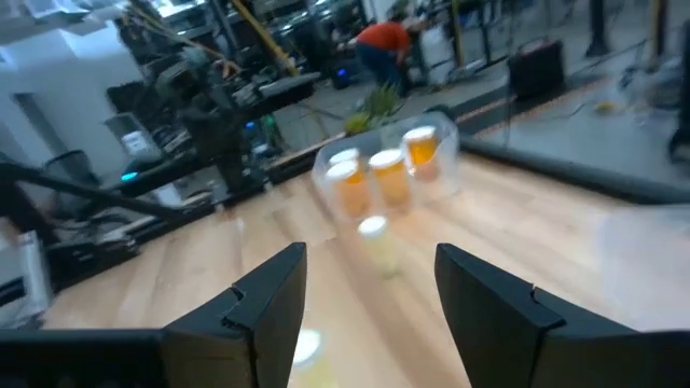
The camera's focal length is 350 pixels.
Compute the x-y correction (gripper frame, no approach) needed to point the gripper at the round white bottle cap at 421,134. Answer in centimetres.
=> Right: 10.5 centimeters, then down: 4.1 centimeters.
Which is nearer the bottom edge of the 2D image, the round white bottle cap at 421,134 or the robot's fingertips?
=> The robot's fingertips.
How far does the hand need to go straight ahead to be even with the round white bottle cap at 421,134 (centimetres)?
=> 42.0 centimeters.
